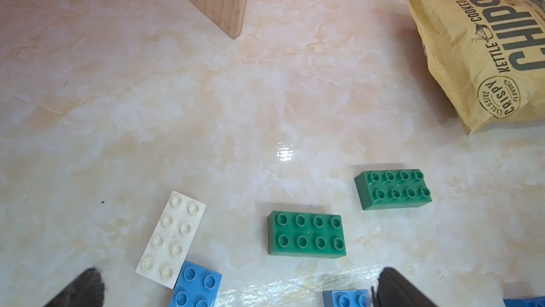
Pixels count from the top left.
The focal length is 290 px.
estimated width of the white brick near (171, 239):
3cm.
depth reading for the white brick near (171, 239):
23cm.
